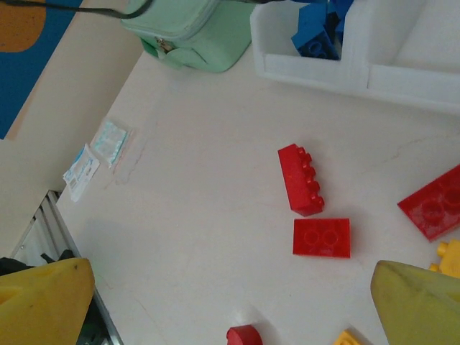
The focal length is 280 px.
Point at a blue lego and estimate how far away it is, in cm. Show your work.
Pixel: (312, 42)
Opposite edges: (300, 53), (328, 38)
Apparent size = √((328 - 300)² + (53 - 38)²) = 32 px
Physical size ≈ 3.0 cm
Depth = focal length × physical size / apparent size = 280 × 3.0 / 32 = 26.2 cm
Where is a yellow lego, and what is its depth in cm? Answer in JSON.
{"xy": [448, 251], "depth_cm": 17.8}
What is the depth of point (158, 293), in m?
0.35
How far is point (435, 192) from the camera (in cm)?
20.1
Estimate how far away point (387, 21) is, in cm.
23.0
